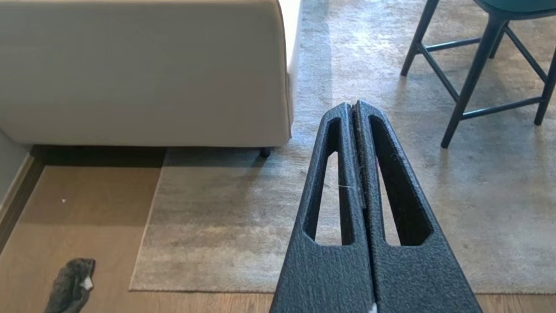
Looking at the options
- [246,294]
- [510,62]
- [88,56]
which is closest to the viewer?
[88,56]

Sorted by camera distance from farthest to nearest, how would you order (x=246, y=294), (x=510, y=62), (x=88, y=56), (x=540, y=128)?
(x=510, y=62) → (x=540, y=128) → (x=246, y=294) → (x=88, y=56)

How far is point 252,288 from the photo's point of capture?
1156 mm

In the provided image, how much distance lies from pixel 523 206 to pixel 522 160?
176 mm

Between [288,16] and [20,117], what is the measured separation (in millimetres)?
800

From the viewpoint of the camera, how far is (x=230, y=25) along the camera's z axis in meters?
0.882

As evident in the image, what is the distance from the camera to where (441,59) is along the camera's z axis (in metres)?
1.598

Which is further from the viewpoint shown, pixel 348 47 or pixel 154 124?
pixel 348 47

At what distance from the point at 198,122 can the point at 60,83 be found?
0.348 metres

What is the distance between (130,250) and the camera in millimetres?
1257

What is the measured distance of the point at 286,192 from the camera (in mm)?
1311

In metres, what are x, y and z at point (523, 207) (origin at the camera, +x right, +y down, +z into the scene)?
(0.764, 0.162, 1.212)

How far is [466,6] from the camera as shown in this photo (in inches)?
70.45

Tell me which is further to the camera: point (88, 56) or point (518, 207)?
point (518, 207)

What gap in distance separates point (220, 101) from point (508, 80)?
113.9 cm

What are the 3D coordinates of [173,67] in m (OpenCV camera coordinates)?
(-0.248, -0.213, 0.999)

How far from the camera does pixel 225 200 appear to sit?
1.311 m

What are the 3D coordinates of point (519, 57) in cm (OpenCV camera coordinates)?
(99.6, -40.5, 157.2)

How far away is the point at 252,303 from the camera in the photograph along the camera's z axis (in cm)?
113.7

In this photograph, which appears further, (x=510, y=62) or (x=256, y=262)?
(x=510, y=62)

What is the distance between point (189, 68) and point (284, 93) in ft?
0.790

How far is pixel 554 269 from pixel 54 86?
143.7cm

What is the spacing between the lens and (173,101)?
110.3cm
